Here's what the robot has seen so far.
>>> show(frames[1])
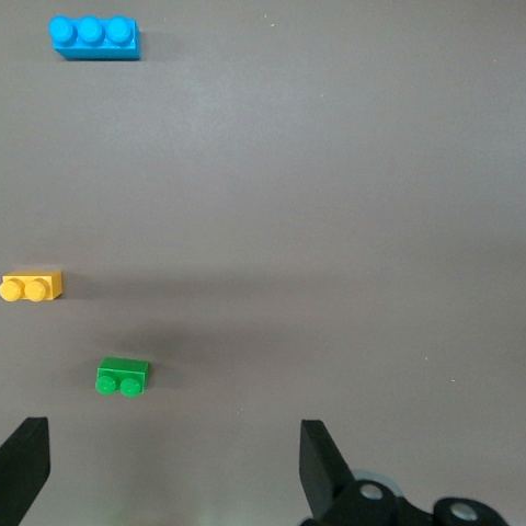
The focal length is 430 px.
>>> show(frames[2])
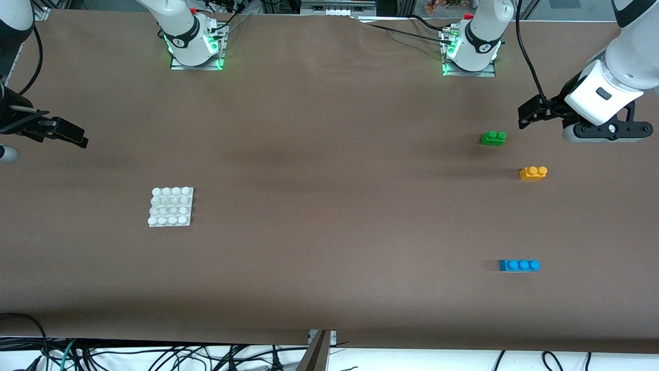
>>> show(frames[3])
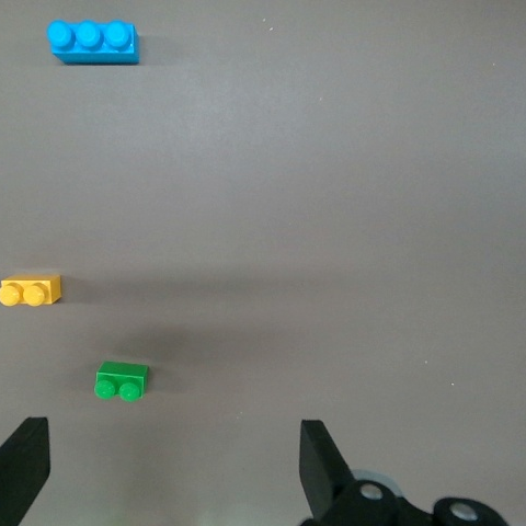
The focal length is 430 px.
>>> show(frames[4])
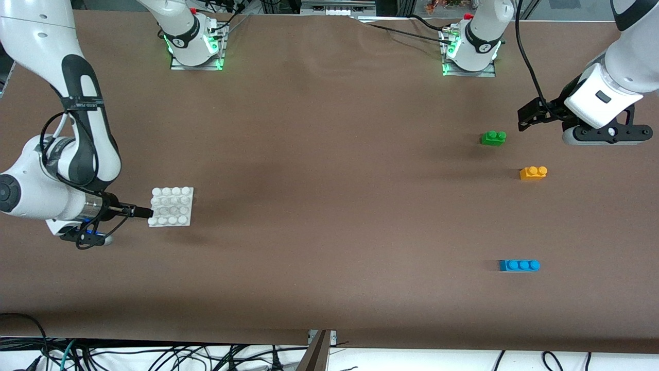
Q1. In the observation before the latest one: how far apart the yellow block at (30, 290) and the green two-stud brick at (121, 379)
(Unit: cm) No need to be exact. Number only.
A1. 16

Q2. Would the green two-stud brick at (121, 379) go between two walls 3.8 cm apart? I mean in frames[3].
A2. No.

